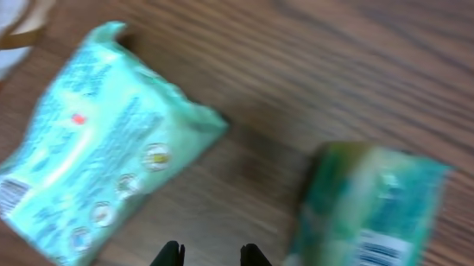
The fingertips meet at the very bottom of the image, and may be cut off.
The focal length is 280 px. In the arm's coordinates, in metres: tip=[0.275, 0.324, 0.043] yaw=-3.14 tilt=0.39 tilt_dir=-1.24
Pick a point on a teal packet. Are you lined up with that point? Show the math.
Teal packet: pixel (119, 132)
Spot straight below the gripper: (233, 215)
Gap right in the picture ≈ -0.049 m
Gap up in the picture ≈ 0.043 m
Picture right, in the arm's axes = (cos(yaw), sin(yaw)) = (cos(-3.14), sin(-3.14)) = (-1.000, -0.002)
Picture up, in the arm's axes = (-sin(yaw), cos(yaw)) = (0.002, -1.000)
Move = gap right × picture right + gap up × picture up = -0.049 × (-1.000, -0.002) + 0.043 × (0.002, -1.000) = (0.049, -0.043) m
New position = tip + move = (0.275, 0.324) + (0.049, -0.043) = (0.324, 0.281) m
Length of the move = √(0.049² + (-0.043)²) = 0.065 m
Lined up (within 0.02 m)? 0.065 ≥ 0.02, so no
